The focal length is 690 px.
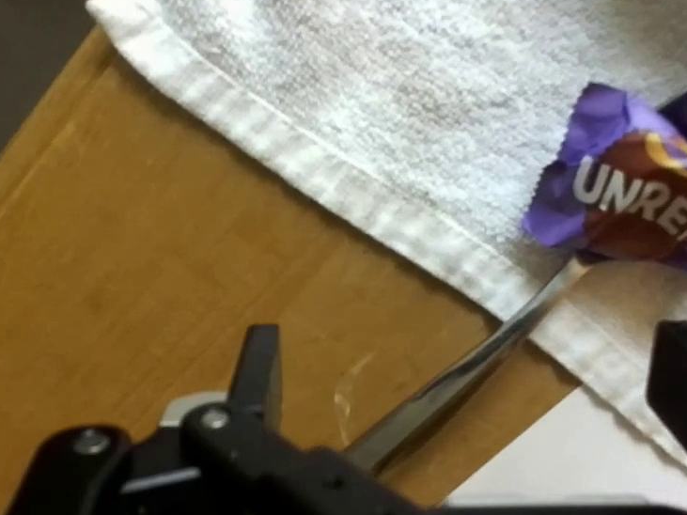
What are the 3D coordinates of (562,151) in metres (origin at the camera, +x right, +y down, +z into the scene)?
(0.057, -0.028, 0.181)

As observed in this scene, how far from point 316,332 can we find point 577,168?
9.0 cm

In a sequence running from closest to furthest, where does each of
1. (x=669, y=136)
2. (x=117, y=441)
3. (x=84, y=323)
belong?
1. (x=117, y=441)
2. (x=669, y=136)
3. (x=84, y=323)

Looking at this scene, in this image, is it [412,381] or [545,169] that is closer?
[545,169]

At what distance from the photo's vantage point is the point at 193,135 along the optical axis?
8.06 inches

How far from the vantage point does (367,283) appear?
211 millimetres

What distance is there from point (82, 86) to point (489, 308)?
5.48 inches

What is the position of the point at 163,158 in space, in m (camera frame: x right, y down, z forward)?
(-0.054, -0.030, 0.206)

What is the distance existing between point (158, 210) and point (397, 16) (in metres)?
0.091

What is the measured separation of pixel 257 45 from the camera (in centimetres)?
19.7

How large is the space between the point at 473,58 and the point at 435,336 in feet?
0.274

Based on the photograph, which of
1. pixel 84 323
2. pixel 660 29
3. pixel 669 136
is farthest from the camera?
pixel 84 323

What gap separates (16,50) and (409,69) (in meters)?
0.909

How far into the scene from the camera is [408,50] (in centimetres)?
19.8

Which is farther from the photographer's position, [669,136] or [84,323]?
[84,323]

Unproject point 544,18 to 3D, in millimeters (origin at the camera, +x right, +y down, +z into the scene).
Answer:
(57, -67, 195)

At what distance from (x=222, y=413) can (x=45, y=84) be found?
95.7 centimetres

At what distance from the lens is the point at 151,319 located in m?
0.215

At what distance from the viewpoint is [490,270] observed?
0.678 feet

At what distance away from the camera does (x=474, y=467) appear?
22.0 centimetres

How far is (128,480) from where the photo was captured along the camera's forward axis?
0.105 m

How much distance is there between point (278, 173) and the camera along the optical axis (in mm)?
204
